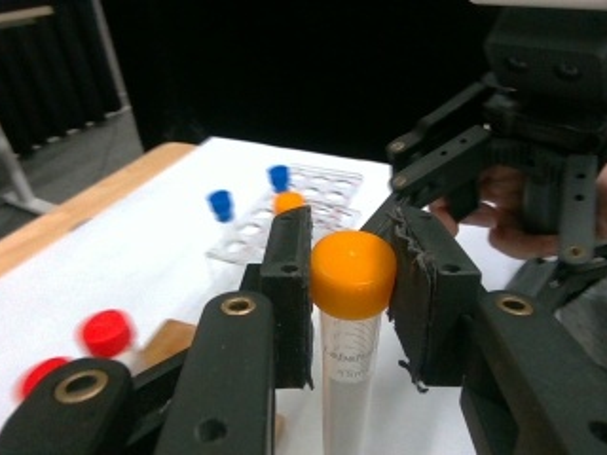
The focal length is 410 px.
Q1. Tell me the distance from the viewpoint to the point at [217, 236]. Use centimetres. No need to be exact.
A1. Somewhere near 45 cm.

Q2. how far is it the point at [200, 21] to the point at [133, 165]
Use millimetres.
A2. Approximately 764 mm.

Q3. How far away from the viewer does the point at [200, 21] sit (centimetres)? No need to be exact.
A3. Approximately 122 cm.

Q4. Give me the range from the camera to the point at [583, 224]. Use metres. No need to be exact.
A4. I'd estimate 0.14 m.

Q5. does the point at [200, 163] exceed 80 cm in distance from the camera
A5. no

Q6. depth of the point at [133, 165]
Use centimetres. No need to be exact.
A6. Roughly 65 cm from the viewpoint.

